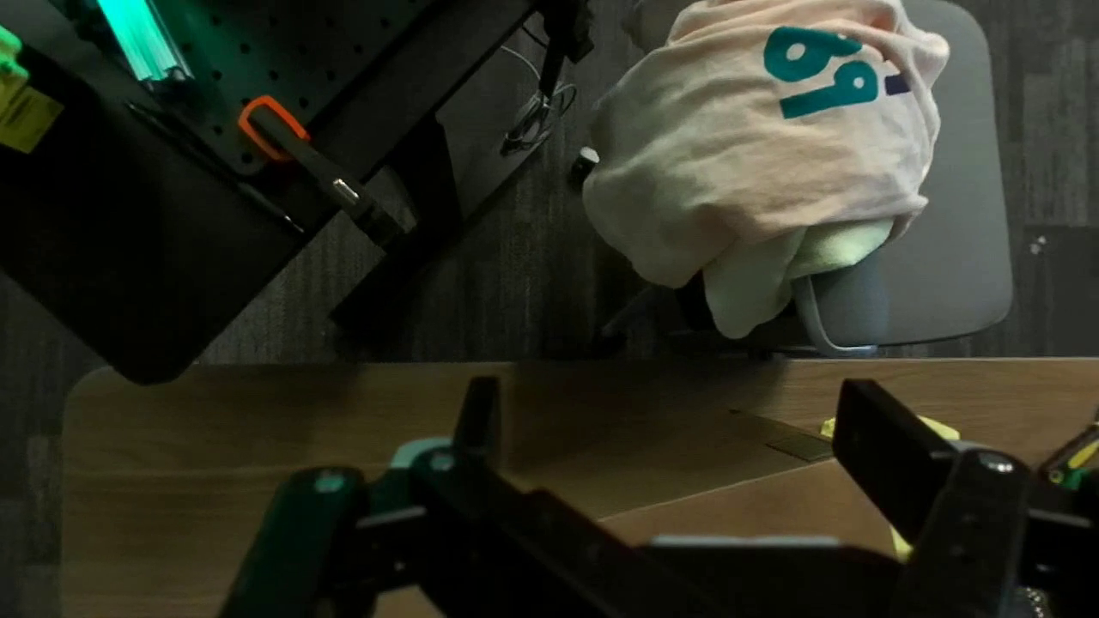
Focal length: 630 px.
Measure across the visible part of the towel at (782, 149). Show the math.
True size ≈ 17.7 cm
Edge pixels: (663, 43), (885, 240)
Apparent size = √((885 - 663)² + (240 - 43)²) = 297 px
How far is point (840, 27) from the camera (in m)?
0.339
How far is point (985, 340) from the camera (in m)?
1.540
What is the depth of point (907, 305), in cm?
89.8
